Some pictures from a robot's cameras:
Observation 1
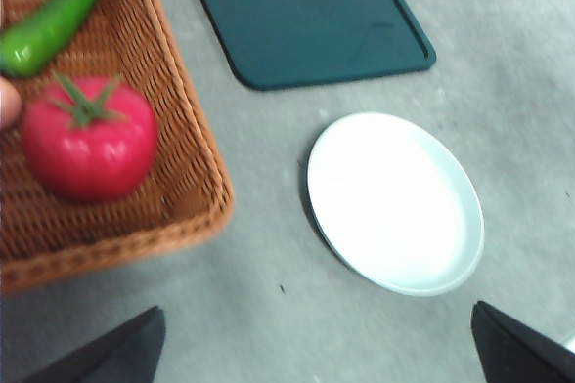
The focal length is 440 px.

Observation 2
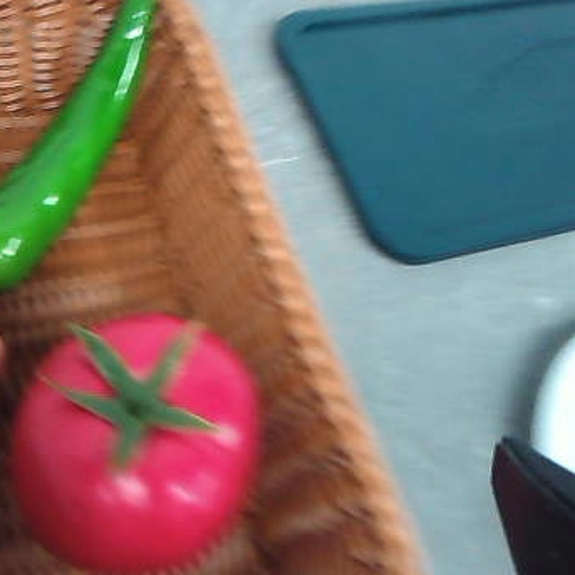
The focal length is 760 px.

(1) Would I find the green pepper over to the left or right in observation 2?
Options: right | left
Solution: left
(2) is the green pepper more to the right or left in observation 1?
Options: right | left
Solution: left
